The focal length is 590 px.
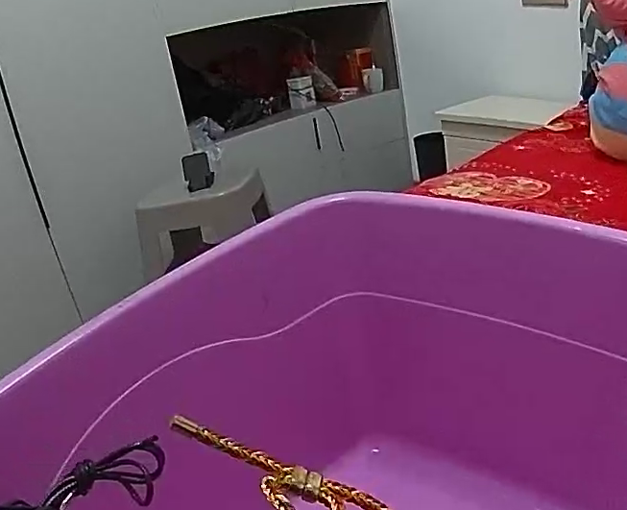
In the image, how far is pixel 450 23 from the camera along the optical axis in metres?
2.161

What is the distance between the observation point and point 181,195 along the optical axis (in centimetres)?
144.5

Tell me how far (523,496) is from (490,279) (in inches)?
5.82

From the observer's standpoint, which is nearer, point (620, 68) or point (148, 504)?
point (148, 504)

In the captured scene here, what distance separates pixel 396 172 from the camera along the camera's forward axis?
2489 millimetres

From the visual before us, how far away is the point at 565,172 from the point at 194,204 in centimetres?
82.5

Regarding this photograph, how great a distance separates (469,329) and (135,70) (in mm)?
1519

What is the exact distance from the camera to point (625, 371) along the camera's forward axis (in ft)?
0.932

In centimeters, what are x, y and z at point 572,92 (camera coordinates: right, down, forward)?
(90.2, -63.0, 193.0)

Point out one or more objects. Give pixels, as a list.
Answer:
- gold braided bracelet (297, 484)

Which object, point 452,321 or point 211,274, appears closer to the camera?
point 211,274

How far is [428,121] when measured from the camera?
95.72 inches

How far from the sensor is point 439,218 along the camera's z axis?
34.4 cm

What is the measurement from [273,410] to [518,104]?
1866 mm

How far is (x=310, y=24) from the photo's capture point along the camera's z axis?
2.502 m

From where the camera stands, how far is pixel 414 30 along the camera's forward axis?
2284 mm

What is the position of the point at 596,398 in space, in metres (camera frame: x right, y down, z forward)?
(0.161, 0.073, 0.300)

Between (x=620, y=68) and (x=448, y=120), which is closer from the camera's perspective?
(x=620, y=68)
